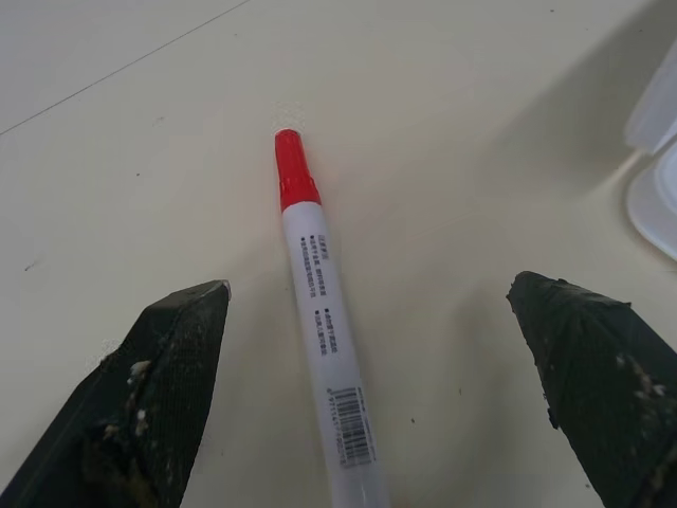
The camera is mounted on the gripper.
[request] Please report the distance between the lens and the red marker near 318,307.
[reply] I'd estimate 0.122 meters.
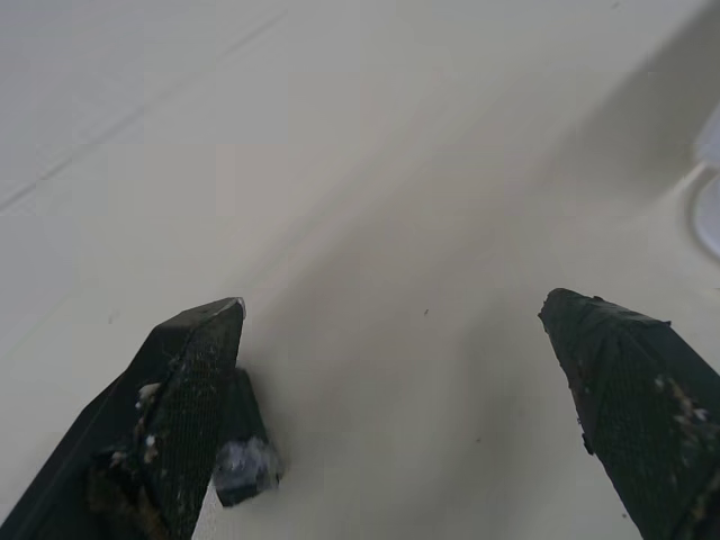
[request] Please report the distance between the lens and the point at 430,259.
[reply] I'd estimate 0.159 meters.
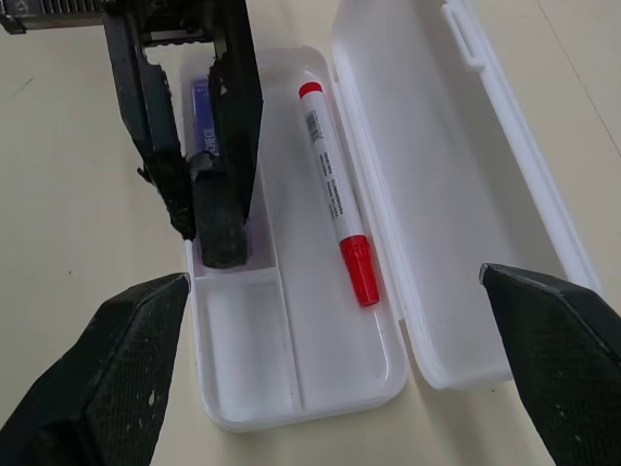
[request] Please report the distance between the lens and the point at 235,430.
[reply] I'd estimate 0.179 meters.
